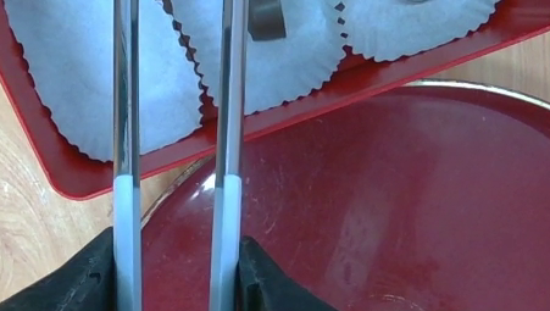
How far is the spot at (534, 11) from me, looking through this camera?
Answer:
22 cm
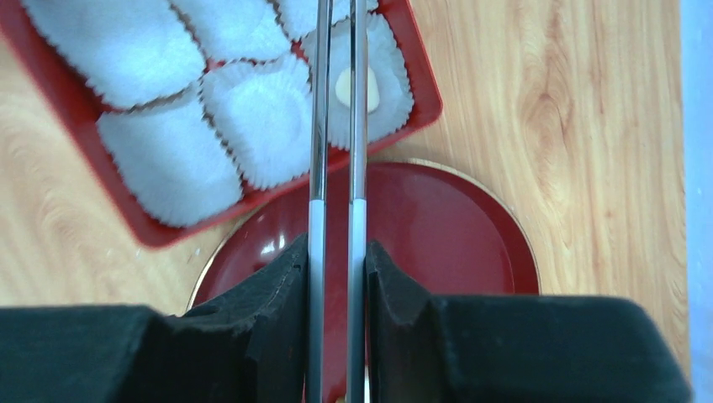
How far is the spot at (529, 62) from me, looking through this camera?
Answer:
30 cm
